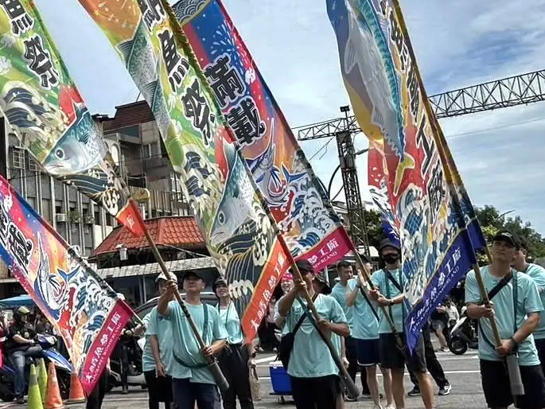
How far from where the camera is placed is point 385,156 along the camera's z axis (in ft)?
20.9

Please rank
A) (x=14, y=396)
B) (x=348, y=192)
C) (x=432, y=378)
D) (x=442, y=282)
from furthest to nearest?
(x=348, y=192)
(x=14, y=396)
(x=432, y=378)
(x=442, y=282)

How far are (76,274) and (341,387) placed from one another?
310 centimetres

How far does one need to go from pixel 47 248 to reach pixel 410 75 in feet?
13.3

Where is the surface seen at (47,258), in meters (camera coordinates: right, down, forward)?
(-2.22, 0.54, 7.78)

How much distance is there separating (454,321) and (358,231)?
20.5 m

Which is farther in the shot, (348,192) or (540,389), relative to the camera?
(348,192)

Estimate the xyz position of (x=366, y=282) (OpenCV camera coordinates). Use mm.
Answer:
(914, 764, 8383)

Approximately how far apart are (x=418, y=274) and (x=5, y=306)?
85.9 ft

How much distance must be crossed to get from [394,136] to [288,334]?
2.15 metres

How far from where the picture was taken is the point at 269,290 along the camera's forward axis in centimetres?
684

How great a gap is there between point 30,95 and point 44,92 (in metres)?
0.14

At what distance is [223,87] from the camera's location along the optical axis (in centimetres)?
917

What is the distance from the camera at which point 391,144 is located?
6.16 metres

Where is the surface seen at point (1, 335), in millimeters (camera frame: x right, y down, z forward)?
(-5265, 2576, 15387)

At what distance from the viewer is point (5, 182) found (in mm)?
8489

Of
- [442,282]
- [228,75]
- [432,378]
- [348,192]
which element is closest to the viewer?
[442,282]

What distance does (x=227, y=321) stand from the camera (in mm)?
8733

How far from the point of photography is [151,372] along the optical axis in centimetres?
931

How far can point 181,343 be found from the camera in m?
7.04

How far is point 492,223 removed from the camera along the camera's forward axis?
193 feet

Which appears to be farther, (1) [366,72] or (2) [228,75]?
(2) [228,75]

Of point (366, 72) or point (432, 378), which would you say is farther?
point (432, 378)
